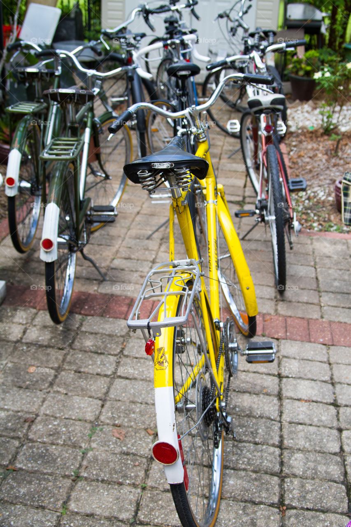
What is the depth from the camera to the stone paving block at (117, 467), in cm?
270.1
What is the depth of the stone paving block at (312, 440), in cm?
283.8
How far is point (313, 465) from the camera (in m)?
2.691
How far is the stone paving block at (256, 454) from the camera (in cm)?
274.6
